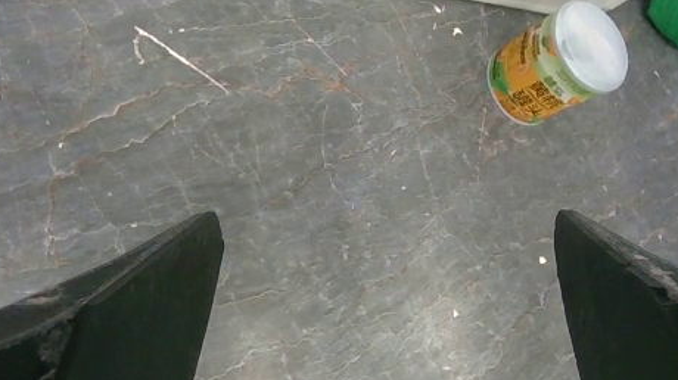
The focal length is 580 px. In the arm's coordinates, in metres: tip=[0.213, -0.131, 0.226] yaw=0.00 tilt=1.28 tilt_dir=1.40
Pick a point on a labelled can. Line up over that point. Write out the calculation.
Labelled can: at (566, 61)
Spot straight below the gripper: (200, 301)
Gap right in the picture ≈ 0.225 m
Gap up in the picture ≈ 0.173 m
Picture right, in the arm's axes = (cos(yaw), sin(yaw)) = (cos(0.00), sin(0.00)) = (1.000, 0.000)
Picture up, in the arm's axes = (-sin(yaw), cos(yaw)) = (0.000, 1.000)
Move = gap right · picture right + gap up · picture up = 0.225 · (1.000, 0.000) + 0.173 · (0.000, 1.000) = (0.225, 0.173) m
New position = tip + move = (0.213, -0.131) + (0.225, 0.173) = (0.438, 0.042) m
Length of the move = √(0.225² + 0.173²) = 0.284 m
Lined up already (within 0.02 m)? 0.284 ≥ 0.02, so no
